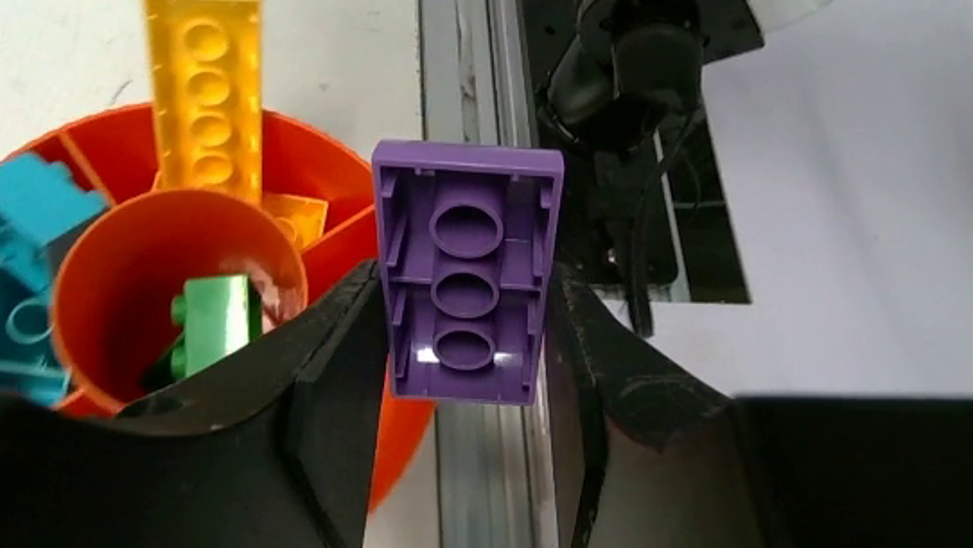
<question>From the viewpoint of someone looking out from the camera, is the round orange-red tray @ column 105, row 150 on their right or left?</question>
<answer>left</answer>
<question>Turned a quarter turn counterclockwise, would the purple lego @ column 467, row 212 sit above the central cup in the picture?</question>
<answer>yes</answer>
<question>Would moving the gripper rightward in the image take it from the central cup toward the purple lego @ column 467, row 212?</question>
<answer>yes</answer>
